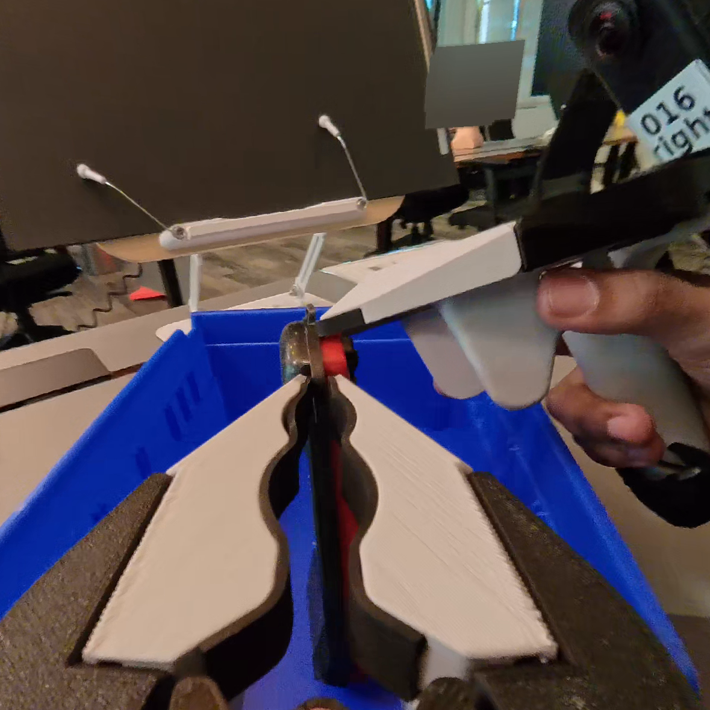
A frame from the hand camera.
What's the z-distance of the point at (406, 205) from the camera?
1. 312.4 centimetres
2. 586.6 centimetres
1.
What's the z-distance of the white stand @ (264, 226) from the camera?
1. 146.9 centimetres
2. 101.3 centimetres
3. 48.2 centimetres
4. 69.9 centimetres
3.
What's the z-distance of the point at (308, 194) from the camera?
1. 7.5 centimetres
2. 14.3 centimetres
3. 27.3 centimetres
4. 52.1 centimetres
4.
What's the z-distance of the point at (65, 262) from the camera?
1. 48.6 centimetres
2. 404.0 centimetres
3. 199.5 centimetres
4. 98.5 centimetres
3.
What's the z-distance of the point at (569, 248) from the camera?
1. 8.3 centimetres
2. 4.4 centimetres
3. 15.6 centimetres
3.
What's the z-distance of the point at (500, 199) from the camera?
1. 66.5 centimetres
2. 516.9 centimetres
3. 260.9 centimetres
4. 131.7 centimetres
3.
